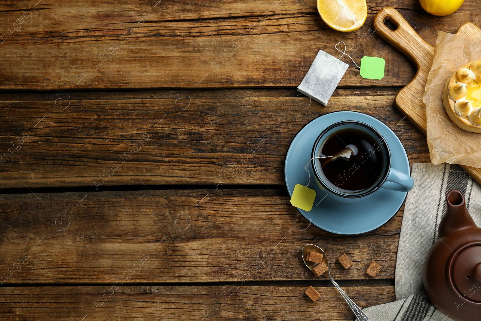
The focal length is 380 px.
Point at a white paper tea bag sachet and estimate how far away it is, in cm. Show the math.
Location: (323, 77)
Opposite edges: (310, 97), (335, 57)
Size in the image = √((335 - 310)² + (97 - 57)²) = 47 px
Actual size ≈ 6.0 cm
Depth = focal length × actual size / size in the image = 380 × 6.0 / 47 = 48.5 cm
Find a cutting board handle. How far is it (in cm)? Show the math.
Location: (403, 37)
Opposite edges: (377, 12), (430, 64)
Size in the image = √((430 - 377)² + (64 - 12)²) = 74 px
Actual size ≈ 9.4 cm
Depth = focal length × actual size / size in the image = 380 × 9.4 / 74 = 48.3 cm
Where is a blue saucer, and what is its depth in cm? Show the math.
Location: (331, 207)
Opposite edges: (302, 128), (381, 224)
Size in the image = √((381 - 302)² + (224 - 128)²) = 124 px
Actual size ≈ 14.7 cm
Depth = focal length × actual size / size in the image = 380 × 14.7 / 124 = 45.0 cm
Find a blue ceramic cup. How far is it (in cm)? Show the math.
Location: (380, 178)
Opposite edges: (312, 147), (412, 186)
Size in the image = √((412 - 312)² + (186 - 147)²) = 107 px
Actual size ≈ 11.5 cm
Depth = focal length × actual size / size in the image = 380 × 11.5 / 107 = 40.8 cm
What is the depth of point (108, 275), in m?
0.480
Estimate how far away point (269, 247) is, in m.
0.475
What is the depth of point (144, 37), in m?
0.503
